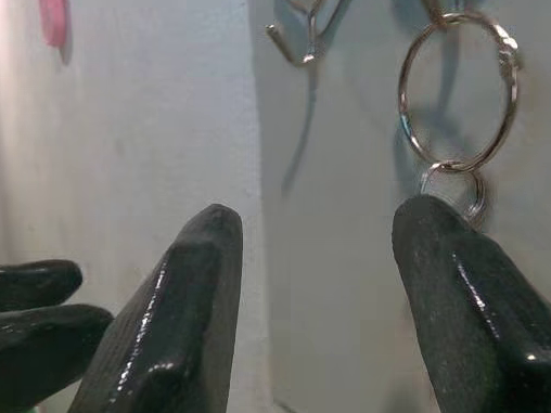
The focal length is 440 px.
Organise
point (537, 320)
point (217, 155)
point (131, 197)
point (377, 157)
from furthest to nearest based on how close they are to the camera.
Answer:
point (131, 197) → point (217, 155) → point (377, 157) → point (537, 320)

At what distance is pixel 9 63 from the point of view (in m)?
0.80

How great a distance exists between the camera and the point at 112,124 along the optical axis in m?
0.39

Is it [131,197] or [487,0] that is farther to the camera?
[131,197]

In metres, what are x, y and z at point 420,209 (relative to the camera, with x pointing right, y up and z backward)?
(0.033, -0.001, -0.098)

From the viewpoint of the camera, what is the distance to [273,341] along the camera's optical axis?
0.698 ft

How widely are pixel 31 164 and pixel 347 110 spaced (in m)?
0.75

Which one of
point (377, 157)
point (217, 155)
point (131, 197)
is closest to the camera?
point (377, 157)

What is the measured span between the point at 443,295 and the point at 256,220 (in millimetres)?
145

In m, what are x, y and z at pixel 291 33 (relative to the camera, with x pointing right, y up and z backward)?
(0.006, 0.068, -0.172)

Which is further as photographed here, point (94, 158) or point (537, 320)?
point (94, 158)

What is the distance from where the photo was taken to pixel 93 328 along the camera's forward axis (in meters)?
0.13

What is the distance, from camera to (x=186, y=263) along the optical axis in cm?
7.1

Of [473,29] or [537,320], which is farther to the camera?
[473,29]

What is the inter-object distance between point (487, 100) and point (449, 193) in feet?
0.09

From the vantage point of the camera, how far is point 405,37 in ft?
0.42

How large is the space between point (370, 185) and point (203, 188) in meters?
0.14

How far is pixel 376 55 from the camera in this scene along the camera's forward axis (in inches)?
5.43

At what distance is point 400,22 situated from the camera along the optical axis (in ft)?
0.42

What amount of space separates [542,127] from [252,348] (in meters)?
0.18

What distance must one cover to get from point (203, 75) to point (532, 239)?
0.620 feet

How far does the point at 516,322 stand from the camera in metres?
0.06

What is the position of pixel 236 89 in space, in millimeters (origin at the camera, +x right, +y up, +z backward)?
(-19, 57, -214)
